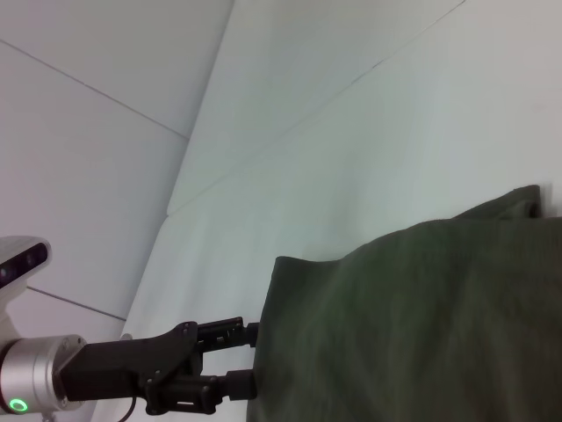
How far into the scene is the pale wall at 88,131, counting from the camera (cm)? Leave out the unit. 99.4
Figure out whether the surface at 75,72 or the surface at 289,156 is nearer the camera. surface at 289,156
How far does the camera sit from the surface at 105,254 (cm)? Leave out the unit. 96.6
Distance of the surface at 435,53 from the lens (cm)? Leave out the unit. 45.3
Depth of the surface at 173,216 from the viewer (cm)? Leave out the unit. 95.8
Does the surface at 274,40 sit beyond the 110 cm mark from the camera? Yes or no? no
